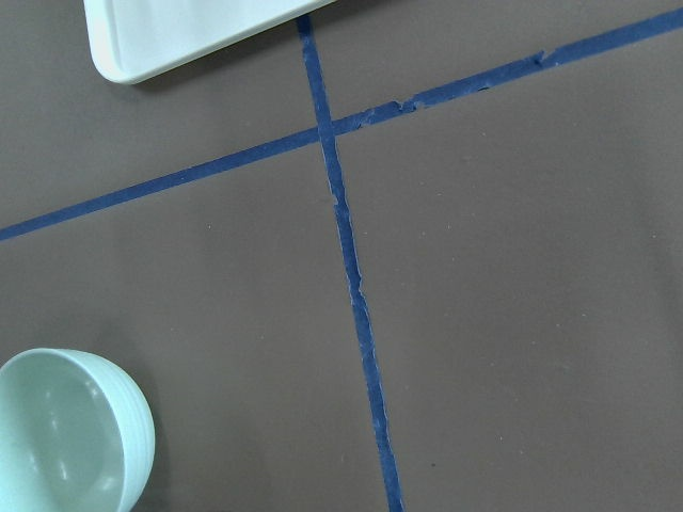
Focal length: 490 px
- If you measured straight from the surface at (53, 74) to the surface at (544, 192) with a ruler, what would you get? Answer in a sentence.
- The vector from the surface at (53, 74) to the surface at (544, 192) has a length of 39.0 centimeters.
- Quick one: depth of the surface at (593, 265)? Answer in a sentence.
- The camera's distance to the surface at (593, 265) comes out to 26.3 centimeters.
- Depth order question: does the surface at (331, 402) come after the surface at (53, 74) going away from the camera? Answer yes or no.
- no
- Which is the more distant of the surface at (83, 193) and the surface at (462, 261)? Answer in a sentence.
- Comparing how far the surface at (83, 193) and the surface at (462, 261) are from the camera, the farther is the surface at (83, 193).
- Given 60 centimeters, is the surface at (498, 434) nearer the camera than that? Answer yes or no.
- yes
